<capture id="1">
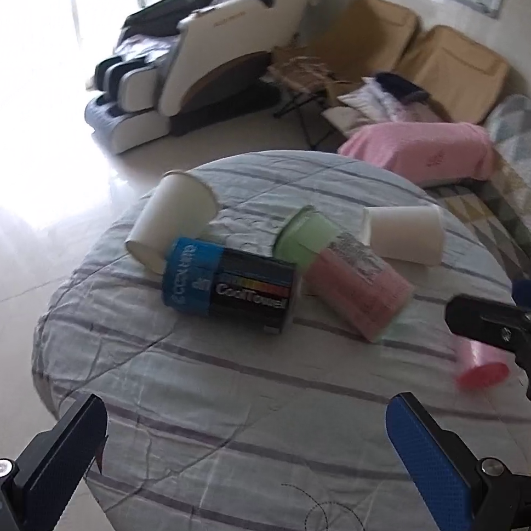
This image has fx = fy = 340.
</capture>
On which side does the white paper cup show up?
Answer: left
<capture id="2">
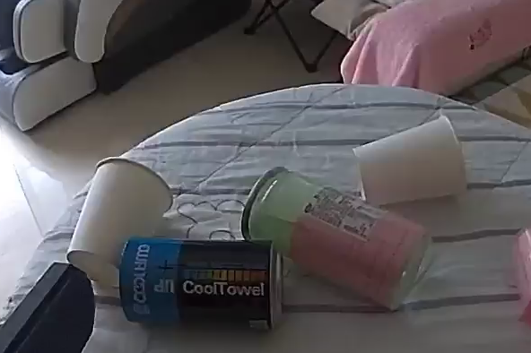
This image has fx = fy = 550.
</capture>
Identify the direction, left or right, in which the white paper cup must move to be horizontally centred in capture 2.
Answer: left
